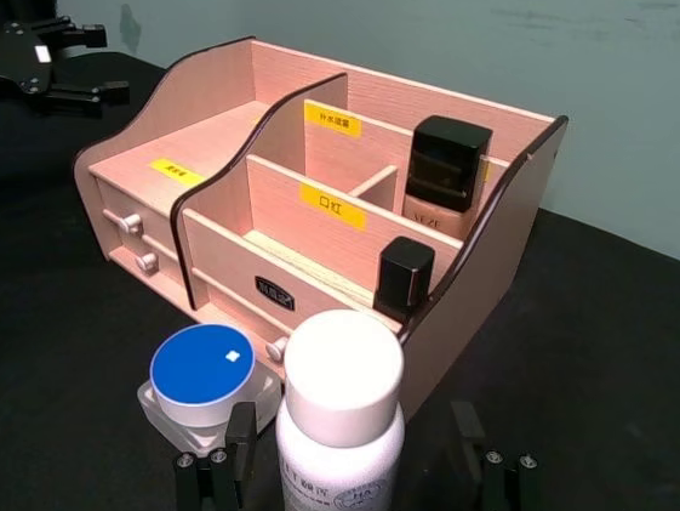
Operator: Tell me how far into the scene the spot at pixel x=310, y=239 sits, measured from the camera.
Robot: 12.4 in.
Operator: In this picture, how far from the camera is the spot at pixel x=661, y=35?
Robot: 14.2 in.
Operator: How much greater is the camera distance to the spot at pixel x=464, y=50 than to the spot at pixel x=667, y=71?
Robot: 3.5 in.
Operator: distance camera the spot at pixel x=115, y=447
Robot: 10.4 in.
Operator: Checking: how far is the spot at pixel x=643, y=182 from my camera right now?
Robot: 16.4 in.
